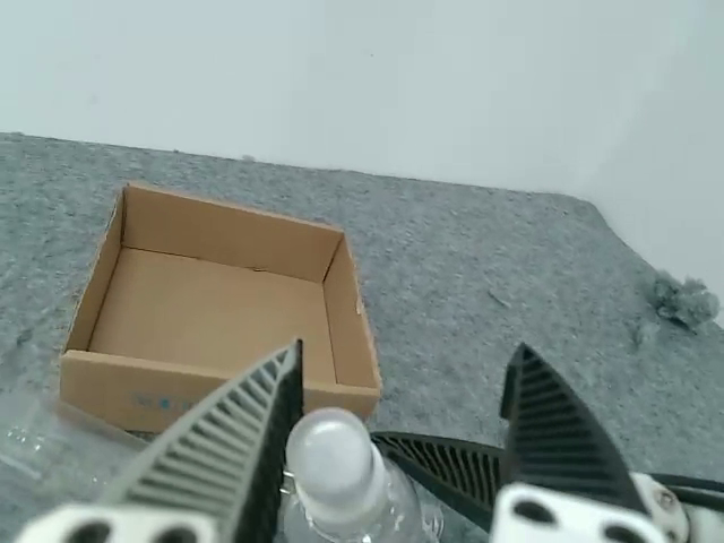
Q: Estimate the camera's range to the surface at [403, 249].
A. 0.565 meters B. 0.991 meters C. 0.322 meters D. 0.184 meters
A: A. 0.565 meters
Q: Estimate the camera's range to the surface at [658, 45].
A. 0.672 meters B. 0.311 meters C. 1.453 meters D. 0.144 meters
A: A. 0.672 meters
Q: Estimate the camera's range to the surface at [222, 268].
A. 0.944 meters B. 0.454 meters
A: B. 0.454 meters
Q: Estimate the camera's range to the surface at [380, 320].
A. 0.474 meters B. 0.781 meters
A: A. 0.474 meters
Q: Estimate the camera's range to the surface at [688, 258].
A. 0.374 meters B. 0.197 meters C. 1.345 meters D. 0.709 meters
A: D. 0.709 meters
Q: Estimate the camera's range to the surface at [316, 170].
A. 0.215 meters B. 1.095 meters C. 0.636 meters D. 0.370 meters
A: C. 0.636 meters
